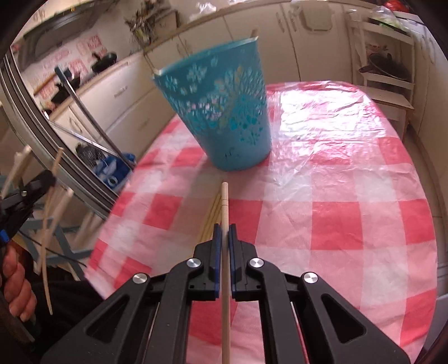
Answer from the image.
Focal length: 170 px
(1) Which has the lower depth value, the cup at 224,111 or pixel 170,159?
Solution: cup at 224,111
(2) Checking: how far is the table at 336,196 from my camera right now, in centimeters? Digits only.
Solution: 16.4
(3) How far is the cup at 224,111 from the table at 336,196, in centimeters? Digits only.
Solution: 15.2
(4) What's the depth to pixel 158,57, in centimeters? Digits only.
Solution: 102.5
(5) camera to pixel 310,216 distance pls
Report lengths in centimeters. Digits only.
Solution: 16.3
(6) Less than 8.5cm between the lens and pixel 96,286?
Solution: no
